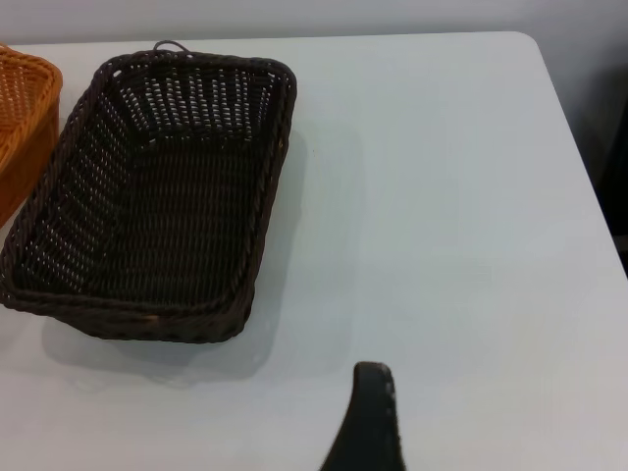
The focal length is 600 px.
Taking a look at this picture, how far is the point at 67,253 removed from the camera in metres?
0.520

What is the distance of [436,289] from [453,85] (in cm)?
26.4

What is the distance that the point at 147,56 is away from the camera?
1.991ft

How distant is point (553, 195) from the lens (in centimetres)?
58.1

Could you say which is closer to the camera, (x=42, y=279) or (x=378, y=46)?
(x=42, y=279)

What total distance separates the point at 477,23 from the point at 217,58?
0.351m

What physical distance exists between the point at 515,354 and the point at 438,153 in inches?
8.82

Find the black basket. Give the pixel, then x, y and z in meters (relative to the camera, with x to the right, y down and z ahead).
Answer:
(147, 196), at (-0.160, -0.043, 0.593)

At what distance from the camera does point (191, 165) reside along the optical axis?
61.5 centimetres

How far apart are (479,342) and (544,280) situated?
0.089m

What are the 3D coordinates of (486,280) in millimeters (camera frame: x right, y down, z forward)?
(157, 35, 530)

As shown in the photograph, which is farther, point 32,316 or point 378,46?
point 378,46

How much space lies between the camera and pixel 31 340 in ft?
1.684

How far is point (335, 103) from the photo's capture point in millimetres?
660

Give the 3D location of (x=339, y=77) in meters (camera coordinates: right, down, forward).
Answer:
(0.034, -0.187, 0.683)

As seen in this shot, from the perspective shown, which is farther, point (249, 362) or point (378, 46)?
point (378, 46)

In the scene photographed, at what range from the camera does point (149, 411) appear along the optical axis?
0.475 m

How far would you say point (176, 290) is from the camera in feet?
1.747
